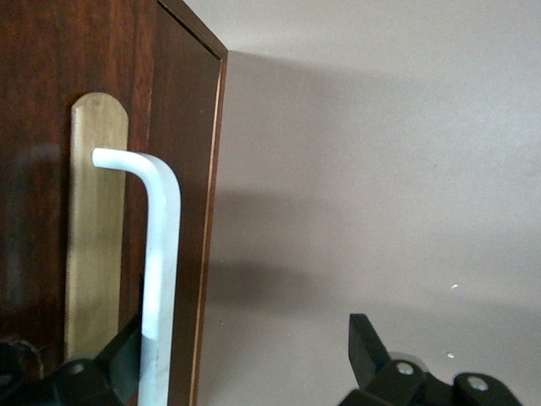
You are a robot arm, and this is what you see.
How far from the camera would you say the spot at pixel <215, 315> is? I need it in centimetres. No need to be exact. It's roughly 29 centimetres from the lens.
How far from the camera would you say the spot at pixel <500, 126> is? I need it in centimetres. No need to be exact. It's roughly 23 centimetres from the lens.
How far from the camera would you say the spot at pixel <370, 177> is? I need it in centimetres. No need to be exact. It's roughly 25 centimetres from the lens.
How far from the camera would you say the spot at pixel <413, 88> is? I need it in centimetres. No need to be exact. It's roughly 24 centimetres from the lens.
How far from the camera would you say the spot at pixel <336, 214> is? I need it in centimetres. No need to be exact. It's roughly 26 centimetres from the lens.
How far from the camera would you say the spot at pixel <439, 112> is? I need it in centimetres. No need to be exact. It's roughly 24 centimetres from the lens.
